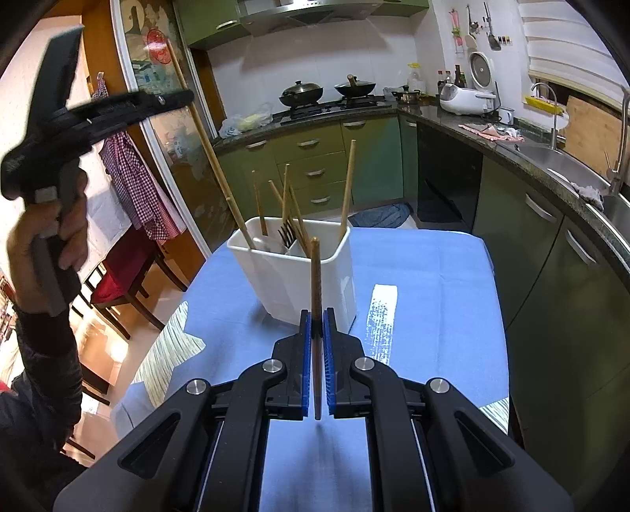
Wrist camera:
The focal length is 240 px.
What's the depth to point 451,330? (in cm) Digits only. Answer: 29
distance from camera to point 312,96? (in cm) Digits only. Answer: 139
checking depth order, point 371,60 or point 245,273 nearer the camera? Answer: point 245,273
Is point 293,292 at a shallower depth than point 267,85? Answer: yes
Check: point 158,310 nearer than 370 cm to camera? Answer: yes
Point 245,273 to point 293,292, how far? (in cm) Digits only. Answer: 7
